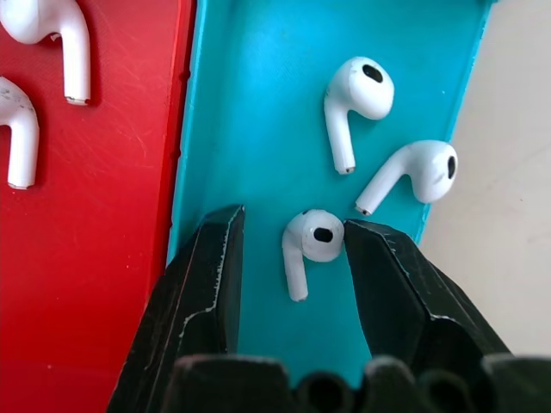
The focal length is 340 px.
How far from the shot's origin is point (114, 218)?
10.2 cm

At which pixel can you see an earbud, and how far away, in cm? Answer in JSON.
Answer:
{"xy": [308, 245], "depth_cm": 9.6}

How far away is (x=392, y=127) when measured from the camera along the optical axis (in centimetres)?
9.9

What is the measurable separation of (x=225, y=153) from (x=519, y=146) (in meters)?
0.09

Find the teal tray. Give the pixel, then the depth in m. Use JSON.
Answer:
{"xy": [249, 103], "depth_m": 0.098}

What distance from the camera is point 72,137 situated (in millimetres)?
94

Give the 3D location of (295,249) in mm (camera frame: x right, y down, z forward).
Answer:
(7, 13, 101)

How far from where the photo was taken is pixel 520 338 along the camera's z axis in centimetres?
11.6

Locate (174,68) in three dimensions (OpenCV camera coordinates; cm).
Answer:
(-2.2, -3.2, 7.7)

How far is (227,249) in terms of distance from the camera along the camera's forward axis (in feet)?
0.25

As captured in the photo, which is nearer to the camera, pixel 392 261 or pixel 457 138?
pixel 392 261

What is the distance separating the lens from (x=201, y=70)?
0.252 feet

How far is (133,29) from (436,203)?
101 millimetres

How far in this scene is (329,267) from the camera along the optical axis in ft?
0.36

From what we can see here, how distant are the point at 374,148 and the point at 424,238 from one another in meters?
0.03

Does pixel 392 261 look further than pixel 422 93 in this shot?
No

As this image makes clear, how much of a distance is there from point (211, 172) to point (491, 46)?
88 millimetres

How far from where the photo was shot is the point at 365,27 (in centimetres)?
9.4
